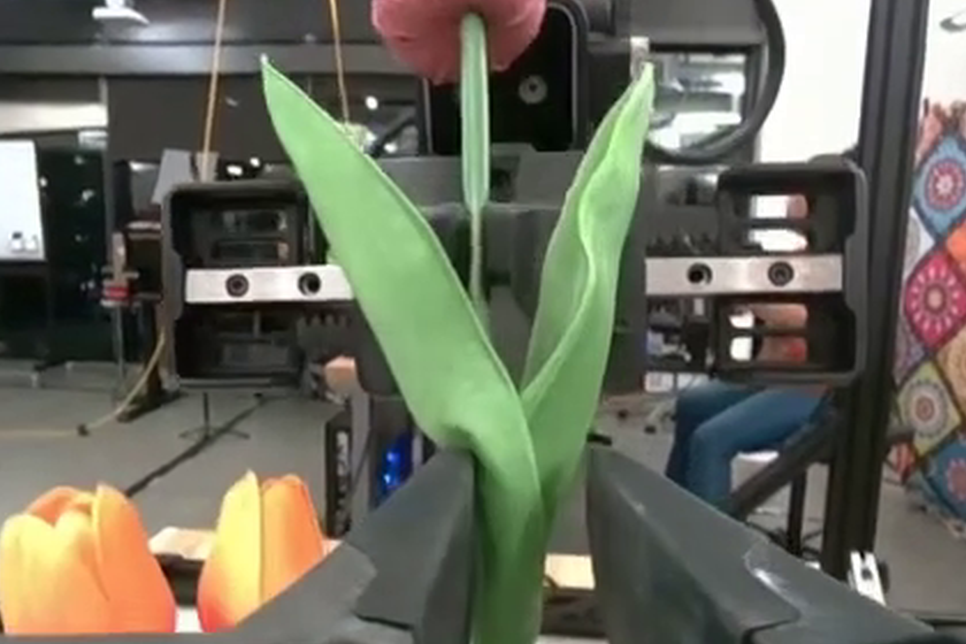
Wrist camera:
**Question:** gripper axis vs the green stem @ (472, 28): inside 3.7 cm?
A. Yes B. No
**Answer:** B.

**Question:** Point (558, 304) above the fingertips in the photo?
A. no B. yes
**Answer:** B.

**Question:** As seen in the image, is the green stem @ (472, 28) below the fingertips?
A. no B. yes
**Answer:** A.

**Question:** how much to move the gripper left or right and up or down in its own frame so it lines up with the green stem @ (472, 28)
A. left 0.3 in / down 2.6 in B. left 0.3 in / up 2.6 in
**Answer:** B.

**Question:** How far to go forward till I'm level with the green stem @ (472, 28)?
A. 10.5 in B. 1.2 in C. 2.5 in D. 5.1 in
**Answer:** C.

